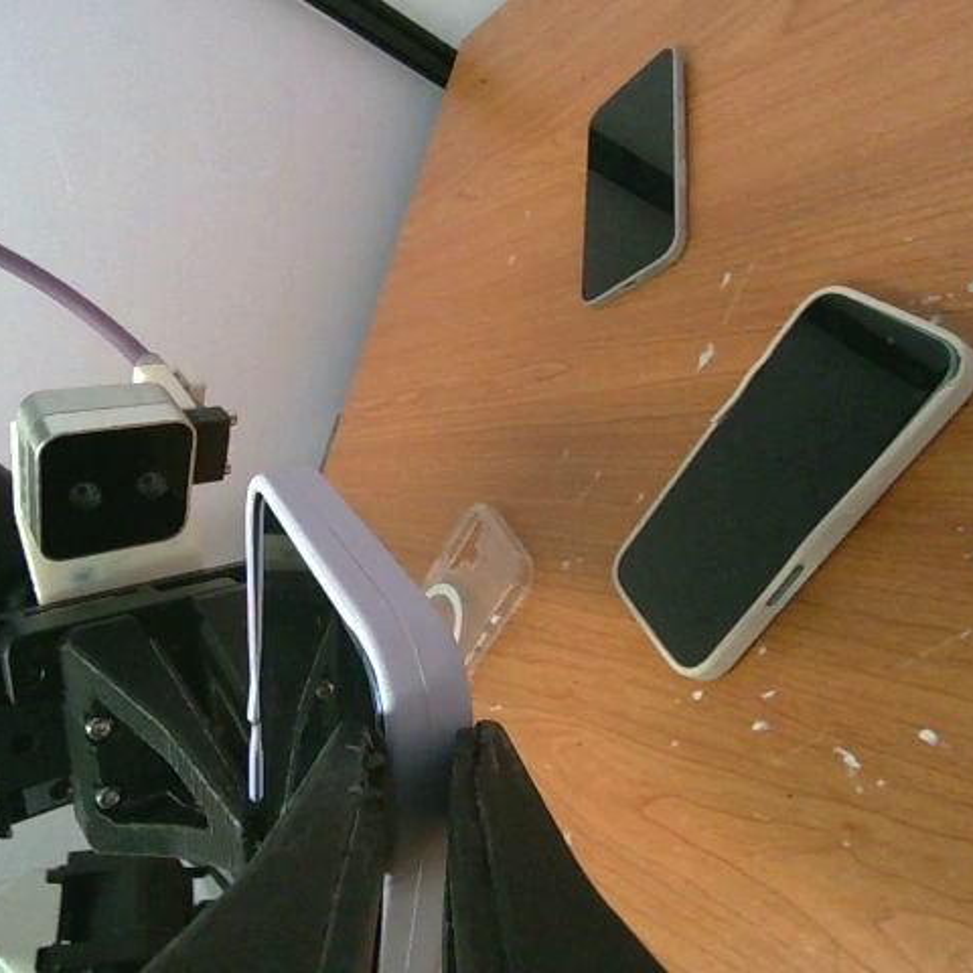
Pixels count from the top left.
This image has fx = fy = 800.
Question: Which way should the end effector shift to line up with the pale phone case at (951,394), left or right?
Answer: Should be right.

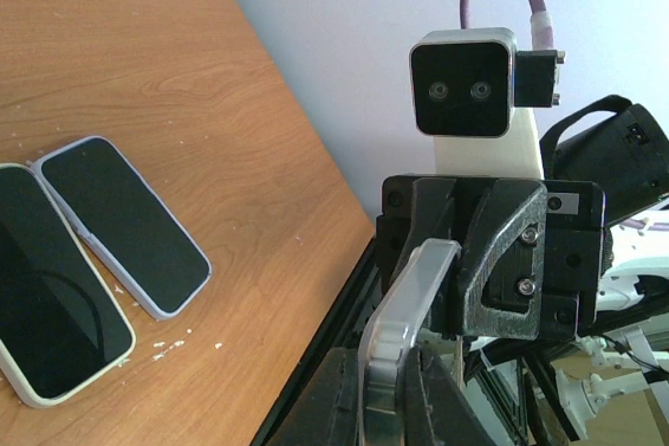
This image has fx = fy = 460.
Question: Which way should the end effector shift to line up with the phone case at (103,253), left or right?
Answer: Should be left.

